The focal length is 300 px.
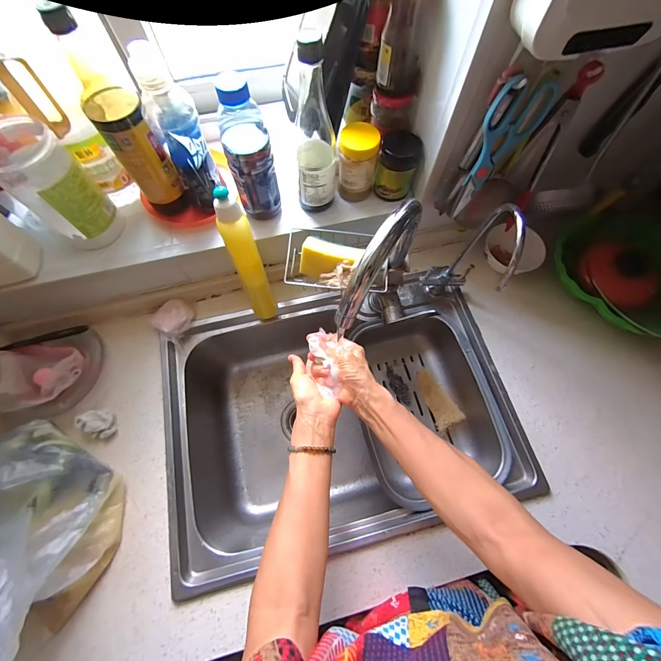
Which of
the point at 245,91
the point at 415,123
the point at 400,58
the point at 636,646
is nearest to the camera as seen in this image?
the point at 636,646

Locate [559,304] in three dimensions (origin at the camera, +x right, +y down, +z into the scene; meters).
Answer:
(0.477, -0.054, 0.632)

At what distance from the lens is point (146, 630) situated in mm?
444

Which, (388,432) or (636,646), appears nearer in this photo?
(636,646)

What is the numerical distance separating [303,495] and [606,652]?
0.876 feet

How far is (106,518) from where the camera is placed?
475 millimetres

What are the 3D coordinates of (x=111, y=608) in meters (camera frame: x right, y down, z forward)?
(-0.329, 0.417, 0.455)

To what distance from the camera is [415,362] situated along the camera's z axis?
704mm

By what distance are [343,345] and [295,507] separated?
0.725ft

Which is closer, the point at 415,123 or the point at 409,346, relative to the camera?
the point at 415,123

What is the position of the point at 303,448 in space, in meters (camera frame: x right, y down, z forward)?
(-0.034, 0.150, 0.386)

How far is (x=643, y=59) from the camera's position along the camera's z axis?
41.2 cm

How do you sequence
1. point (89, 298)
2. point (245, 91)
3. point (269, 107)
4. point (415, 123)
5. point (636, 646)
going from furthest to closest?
point (89, 298) > point (269, 107) > point (415, 123) > point (245, 91) > point (636, 646)

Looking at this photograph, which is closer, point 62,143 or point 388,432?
point 388,432

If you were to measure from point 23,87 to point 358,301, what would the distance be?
518 millimetres

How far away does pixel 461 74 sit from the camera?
376mm

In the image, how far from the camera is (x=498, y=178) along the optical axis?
0.49 m

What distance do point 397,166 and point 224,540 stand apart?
0.70 m

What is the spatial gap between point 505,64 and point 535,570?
1.758ft

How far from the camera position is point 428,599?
16.09 inches

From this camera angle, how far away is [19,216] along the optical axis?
53.5 centimetres

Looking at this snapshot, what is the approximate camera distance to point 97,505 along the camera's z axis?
468 mm

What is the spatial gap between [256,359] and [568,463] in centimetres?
69.5
